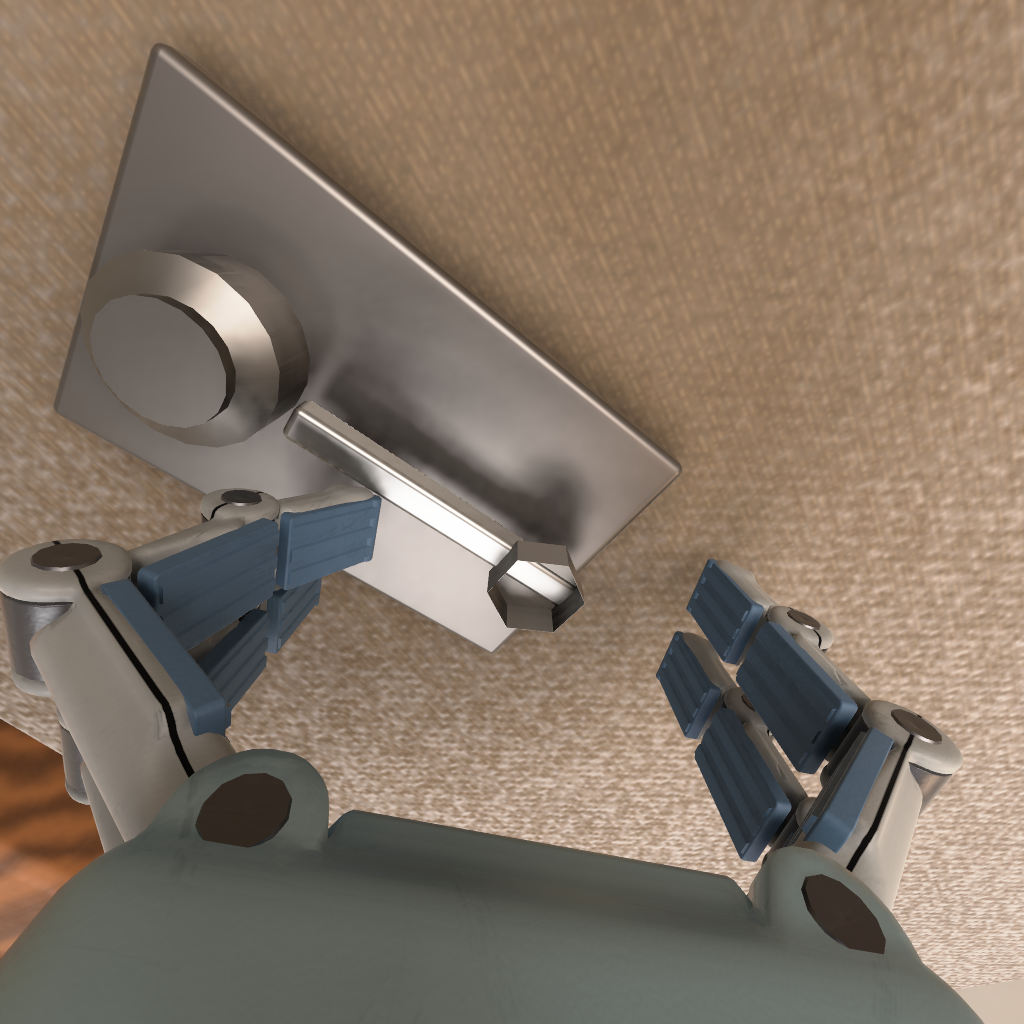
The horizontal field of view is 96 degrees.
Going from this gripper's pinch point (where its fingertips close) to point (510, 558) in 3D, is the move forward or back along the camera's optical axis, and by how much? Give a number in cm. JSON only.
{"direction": "back", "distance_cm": 1.8}

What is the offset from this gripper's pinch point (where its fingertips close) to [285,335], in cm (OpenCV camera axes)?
(-5.4, -6.5, -3.6)

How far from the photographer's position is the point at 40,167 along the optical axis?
11.4 cm

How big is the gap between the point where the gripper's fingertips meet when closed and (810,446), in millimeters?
106

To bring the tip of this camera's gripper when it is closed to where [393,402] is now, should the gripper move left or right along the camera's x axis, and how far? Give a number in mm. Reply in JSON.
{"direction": "left", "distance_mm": 33}

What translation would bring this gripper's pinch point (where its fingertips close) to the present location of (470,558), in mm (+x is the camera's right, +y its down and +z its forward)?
(-13, -7, 8)

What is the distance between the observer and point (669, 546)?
0.546 feet

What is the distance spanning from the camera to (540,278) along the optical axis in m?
0.12

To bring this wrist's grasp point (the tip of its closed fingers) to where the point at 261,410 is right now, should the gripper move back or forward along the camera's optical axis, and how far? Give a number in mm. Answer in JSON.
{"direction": "back", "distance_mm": 35}

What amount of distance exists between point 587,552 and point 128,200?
15.1cm

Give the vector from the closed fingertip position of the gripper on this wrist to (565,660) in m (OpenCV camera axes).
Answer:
(0.023, 0.040, 0.048)

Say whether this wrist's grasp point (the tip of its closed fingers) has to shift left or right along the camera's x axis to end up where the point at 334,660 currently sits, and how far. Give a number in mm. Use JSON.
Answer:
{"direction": "left", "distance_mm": 75}

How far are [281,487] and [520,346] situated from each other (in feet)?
0.28

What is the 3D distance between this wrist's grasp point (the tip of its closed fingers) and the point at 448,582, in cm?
2.5

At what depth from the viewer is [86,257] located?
124 mm

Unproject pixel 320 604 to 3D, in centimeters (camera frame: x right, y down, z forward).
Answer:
(-7.5, 3.6, 18.2)

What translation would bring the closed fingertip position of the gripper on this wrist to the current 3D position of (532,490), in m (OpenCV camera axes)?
(0.007, -0.029, -0.004)

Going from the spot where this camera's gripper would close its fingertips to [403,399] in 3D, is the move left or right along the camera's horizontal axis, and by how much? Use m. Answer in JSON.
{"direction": "left", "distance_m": 0.030}

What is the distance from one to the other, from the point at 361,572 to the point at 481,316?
0.09 m

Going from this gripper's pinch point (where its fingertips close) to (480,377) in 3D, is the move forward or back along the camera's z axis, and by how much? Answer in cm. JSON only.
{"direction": "back", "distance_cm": 2.1}
